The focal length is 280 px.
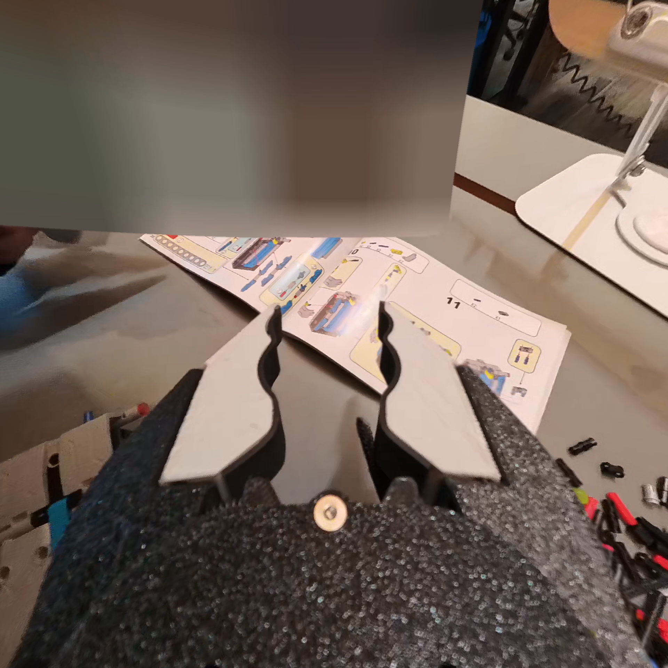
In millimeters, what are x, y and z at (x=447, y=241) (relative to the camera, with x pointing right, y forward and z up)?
(107, 263, 87)

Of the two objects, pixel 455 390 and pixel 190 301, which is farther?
pixel 190 301

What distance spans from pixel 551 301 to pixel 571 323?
0.023 metres

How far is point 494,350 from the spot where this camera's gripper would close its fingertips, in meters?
0.133

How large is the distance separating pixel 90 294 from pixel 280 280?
17.0cm

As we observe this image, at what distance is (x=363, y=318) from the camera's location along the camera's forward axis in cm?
21.1

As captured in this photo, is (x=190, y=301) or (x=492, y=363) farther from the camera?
(x=190, y=301)

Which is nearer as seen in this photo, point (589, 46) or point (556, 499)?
point (556, 499)

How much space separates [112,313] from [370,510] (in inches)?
10.55

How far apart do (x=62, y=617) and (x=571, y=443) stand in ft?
0.778

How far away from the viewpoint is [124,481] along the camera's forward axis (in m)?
0.060

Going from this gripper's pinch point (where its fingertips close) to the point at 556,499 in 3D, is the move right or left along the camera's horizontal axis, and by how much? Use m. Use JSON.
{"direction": "right", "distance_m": 0.046}

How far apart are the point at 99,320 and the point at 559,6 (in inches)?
15.66

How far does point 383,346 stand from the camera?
4.16 inches

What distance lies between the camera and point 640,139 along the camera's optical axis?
229 mm

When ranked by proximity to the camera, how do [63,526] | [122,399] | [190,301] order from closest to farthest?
[63,526]
[122,399]
[190,301]

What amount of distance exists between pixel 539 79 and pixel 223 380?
2.679 meters

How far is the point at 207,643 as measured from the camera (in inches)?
1.50

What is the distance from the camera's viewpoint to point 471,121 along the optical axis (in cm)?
35.8

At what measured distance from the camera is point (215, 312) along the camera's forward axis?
0.762 ft

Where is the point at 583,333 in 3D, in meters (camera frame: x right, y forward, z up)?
(0.191, 0.215, 0.001)

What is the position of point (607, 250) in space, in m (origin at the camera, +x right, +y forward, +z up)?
(0.242, 0.247, 0.074)

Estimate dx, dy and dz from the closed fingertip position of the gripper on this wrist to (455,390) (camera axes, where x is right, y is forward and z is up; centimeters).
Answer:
(3.7, -6.9, -3.2)

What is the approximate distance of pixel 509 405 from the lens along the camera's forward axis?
186mm

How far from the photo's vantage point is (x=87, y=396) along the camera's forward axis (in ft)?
0.658

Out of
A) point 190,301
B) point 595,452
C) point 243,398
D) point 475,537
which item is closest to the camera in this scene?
point 475,537

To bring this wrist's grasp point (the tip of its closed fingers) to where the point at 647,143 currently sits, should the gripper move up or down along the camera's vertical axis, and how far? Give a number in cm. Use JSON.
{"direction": "up", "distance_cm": 15.3}
